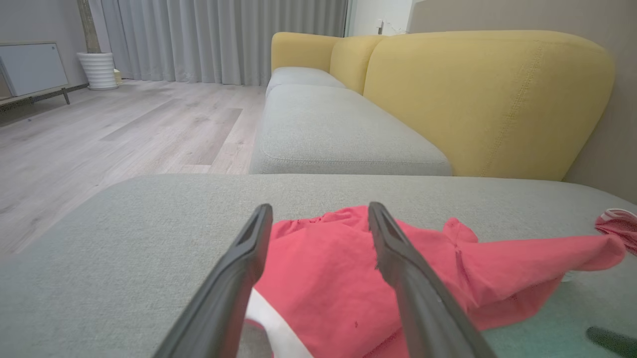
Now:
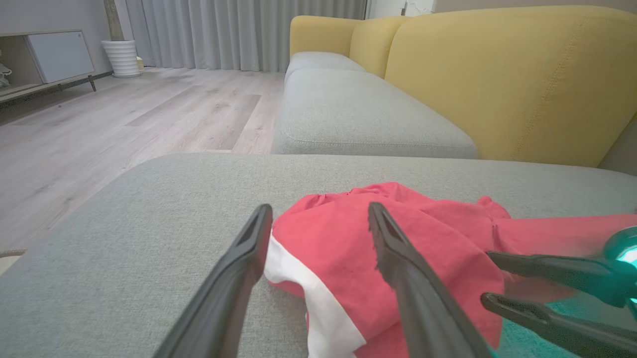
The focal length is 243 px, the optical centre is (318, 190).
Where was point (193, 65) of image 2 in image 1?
[173, 78]
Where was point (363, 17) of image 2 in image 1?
[343, 33]
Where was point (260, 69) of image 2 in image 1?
[241, 83]
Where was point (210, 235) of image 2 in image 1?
[178, 266]
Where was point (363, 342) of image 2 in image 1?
out of view
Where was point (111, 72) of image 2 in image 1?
[87, 85]
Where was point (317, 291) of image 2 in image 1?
[280, 332]
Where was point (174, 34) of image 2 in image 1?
[153, 47]
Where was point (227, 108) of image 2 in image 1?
[207, 122]
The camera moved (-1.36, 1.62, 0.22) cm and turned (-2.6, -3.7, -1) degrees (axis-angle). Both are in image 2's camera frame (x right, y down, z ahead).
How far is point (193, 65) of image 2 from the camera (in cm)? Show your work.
Match in image 1: (173, 78)
Lens distortion: small
With the camera's turn undone = (173, 78) rotated by (2.6, 3.7, 1) degrees = (193, 66)
Parallax in y = 66 - 65 = 1 px, too small to triangulate
Depth by eye ≈ 333.2 cm
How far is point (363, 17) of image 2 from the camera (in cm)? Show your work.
Match in image 1: (343, 33)
Lens distortion: small
With the camera's turn undone = (343, 33) rotated by (2.6, 3.7, 1) degrees = (363, 16)
Parallax in y = 16 - 17 = -1 px, too small to triangulate
Depth by eye ≈ 318.2 cm
